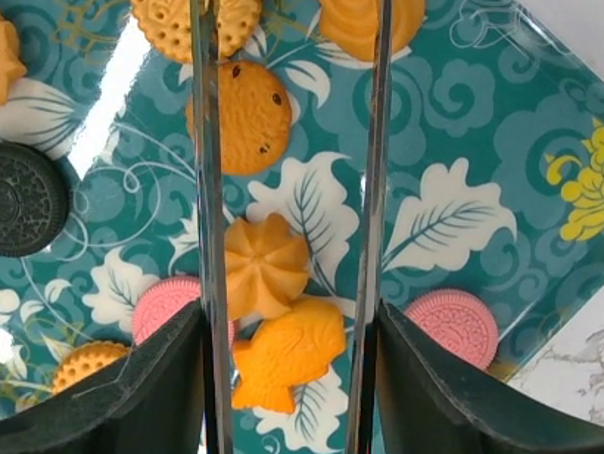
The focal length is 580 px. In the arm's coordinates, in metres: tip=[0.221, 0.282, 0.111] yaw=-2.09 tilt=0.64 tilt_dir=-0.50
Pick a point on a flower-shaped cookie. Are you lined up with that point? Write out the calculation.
Flower-shaped cookie: pixel (265, 264)
Going straight down, the gripper lands at: (294, 242)
Error right in the image ≈ -0.011 m
Error up in the image ≈ -0.006 m
Image right, in the arm's axes = (cos(yaw), sin(yaw)) = (cos(-2.09), sin(-2.09)) = (-0.496, -0.868)
Image up, in the arm's axes = (-sin(yaw), cos(yaw)) = (0.868, -0.496)
Move = error right × image right + error up × image up = -0.011 × (-0.496, -0.868) + (-0.006) × (0.868, -0.496) = (0.000, 0.013) m
Target = tip + move = (0.221, 0.282) + (0.000, 0.013) = (0.221, 0.295) m
Distance to move = √(0.000² + 0.013²) = 0.013 m
Lined up (within 0.02 m)? 0.013 < 0.02, so yes
